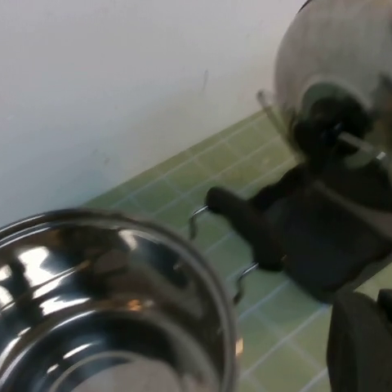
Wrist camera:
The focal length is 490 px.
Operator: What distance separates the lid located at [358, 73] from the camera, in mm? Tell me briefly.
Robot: The depth is 406 mm.
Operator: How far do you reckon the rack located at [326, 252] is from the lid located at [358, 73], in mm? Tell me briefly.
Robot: Best guess: 194 mm.
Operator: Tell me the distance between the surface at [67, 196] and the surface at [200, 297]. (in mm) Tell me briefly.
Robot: Around 267 mm, point to point.
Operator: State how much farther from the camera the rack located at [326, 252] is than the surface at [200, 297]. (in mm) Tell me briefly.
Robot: By about 148 mm.
